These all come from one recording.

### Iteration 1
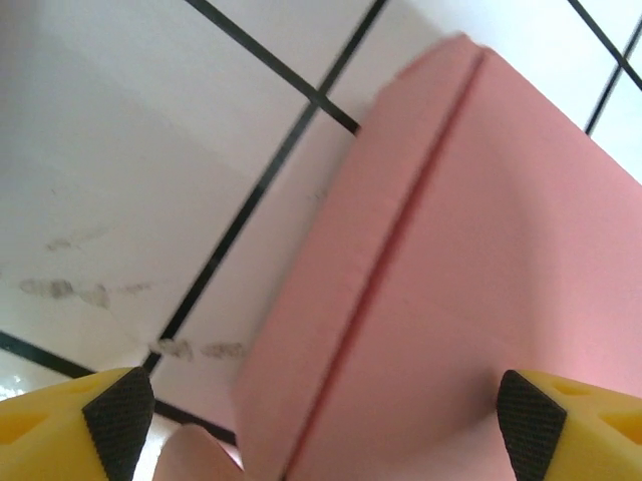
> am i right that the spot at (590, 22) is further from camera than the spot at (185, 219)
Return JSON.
{"answer": true}

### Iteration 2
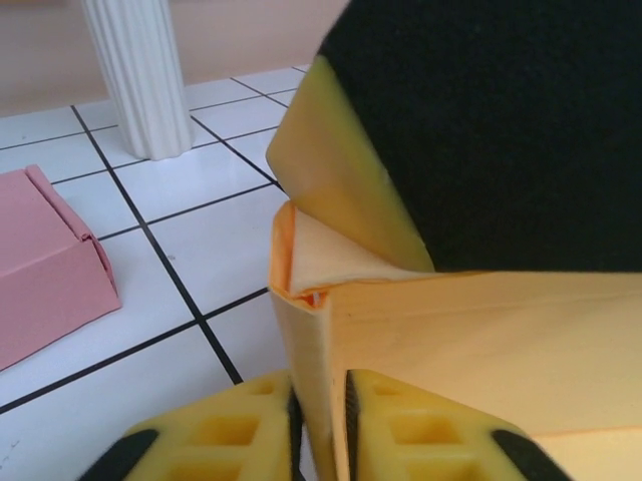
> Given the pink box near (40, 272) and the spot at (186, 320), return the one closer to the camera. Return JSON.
{"answer": "pink box near (40, 272)"}
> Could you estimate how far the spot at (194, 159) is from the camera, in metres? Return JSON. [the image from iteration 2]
{"answer_m": 0.340}

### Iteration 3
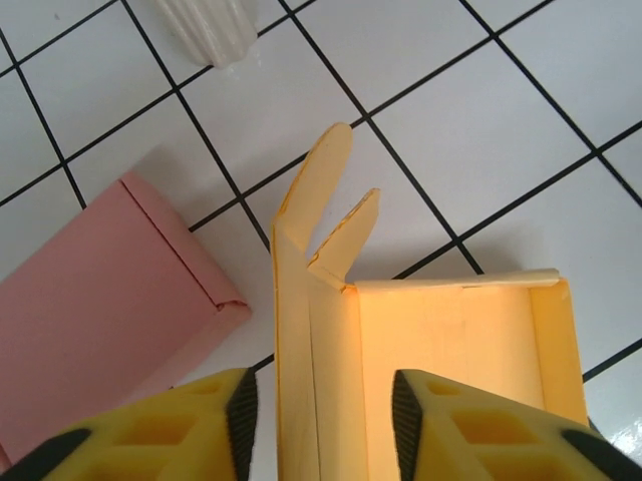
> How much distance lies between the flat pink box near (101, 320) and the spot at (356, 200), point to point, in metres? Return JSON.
{"answer_m": 0.164}
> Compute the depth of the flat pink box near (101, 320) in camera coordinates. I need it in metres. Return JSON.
{"answer_m": 0.218}

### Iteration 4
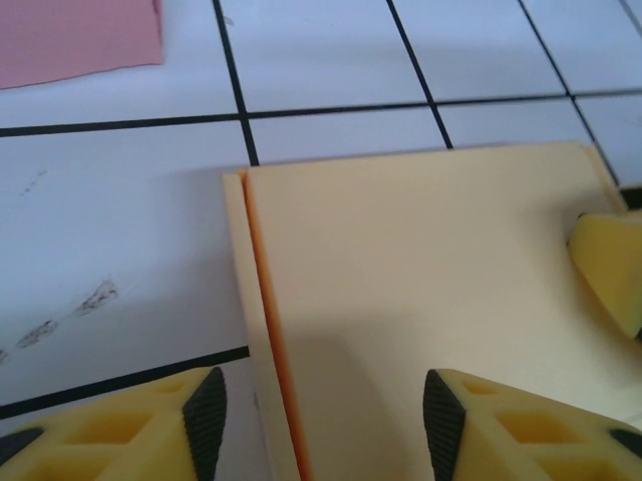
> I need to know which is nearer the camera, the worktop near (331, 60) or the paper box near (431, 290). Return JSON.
{"answer": "paper box"}
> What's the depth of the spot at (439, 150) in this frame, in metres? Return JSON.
{"answer_m": 0.198}
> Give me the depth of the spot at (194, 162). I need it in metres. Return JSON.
{"answer_m": 0.163}
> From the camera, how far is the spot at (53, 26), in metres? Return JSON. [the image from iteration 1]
{"answer_m": 0.096}
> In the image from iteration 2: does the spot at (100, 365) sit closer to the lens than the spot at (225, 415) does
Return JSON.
{"answer": false}
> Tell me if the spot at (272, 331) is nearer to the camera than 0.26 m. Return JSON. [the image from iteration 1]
{"answer": true}
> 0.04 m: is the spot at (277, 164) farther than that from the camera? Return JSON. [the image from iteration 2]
{"answer": true}
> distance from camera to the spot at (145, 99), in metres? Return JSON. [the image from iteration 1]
{"answer_m": 0.104}
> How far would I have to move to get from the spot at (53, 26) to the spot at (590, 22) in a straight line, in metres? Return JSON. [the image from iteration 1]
{"answer_m": 0.190}
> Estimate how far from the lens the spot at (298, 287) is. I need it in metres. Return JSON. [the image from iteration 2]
{"answer_m": 0.064}
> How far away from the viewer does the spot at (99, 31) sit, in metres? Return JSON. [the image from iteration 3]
{"answer_m": 0.306}
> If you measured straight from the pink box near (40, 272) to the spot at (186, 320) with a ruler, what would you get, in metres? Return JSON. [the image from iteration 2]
{"answer_m": 0.065}
